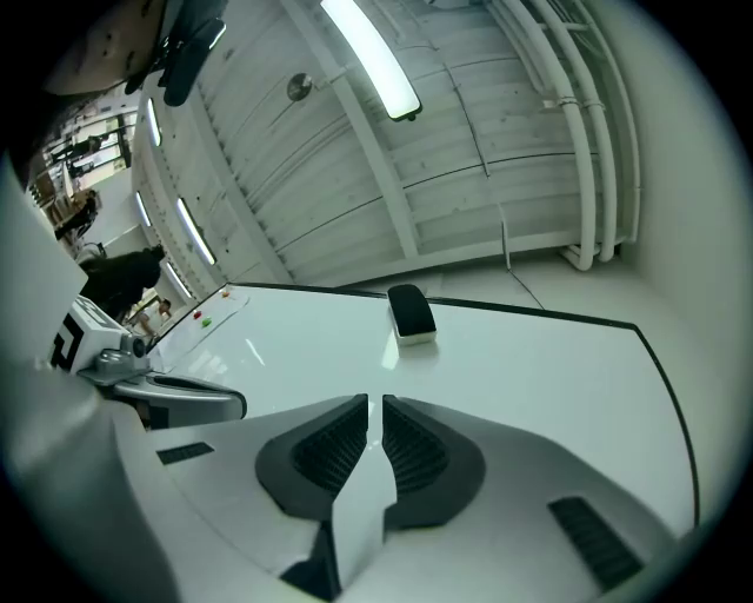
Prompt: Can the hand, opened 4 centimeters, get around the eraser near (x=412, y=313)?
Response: nope

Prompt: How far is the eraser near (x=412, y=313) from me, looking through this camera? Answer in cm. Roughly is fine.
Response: 24 centimeters

